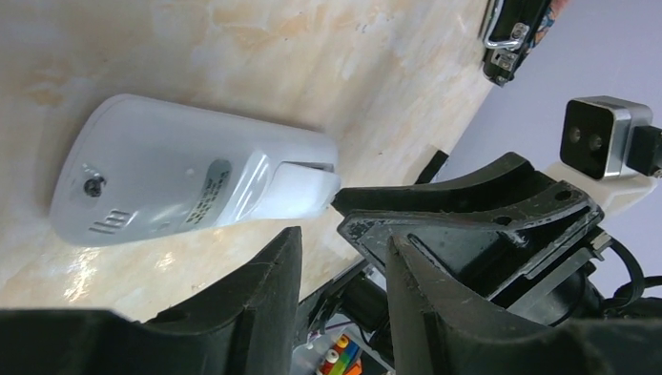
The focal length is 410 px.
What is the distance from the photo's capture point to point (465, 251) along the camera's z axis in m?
0.209

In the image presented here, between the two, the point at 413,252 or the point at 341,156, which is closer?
the point at 413,252

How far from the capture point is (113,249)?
145 millimetres

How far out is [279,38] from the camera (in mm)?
151

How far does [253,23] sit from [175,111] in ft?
0.130

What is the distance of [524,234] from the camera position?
7.96 inches

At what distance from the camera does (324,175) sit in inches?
7.95

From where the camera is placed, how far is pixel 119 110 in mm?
109

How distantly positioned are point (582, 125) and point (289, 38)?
18.3 cm

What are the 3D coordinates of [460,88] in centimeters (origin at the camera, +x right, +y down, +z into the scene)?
(15.0, -11.5, 47.2)

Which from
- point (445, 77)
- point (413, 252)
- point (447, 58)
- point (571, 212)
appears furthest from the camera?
point (445, 77)

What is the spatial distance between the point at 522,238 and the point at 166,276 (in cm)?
17.0

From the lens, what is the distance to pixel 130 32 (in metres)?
0.102

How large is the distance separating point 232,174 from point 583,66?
0.725 meters

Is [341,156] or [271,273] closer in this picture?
[271,273]

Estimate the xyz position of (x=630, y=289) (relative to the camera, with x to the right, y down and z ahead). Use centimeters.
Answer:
(18.2, 6.2, 24.4)

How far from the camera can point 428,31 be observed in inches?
10.86

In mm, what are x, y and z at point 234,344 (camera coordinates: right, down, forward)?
(-14, 22, 58)

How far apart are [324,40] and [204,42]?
0.222 feet

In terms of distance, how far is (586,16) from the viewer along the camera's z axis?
0.660 meters

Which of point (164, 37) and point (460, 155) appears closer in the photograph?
point (164, 37)

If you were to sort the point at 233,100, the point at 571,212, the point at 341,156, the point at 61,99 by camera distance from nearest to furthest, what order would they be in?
the point at 61,99 → the point at 233,100 → the point at 571,212 → the point at 341,156

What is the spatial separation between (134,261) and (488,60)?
1.420 ft
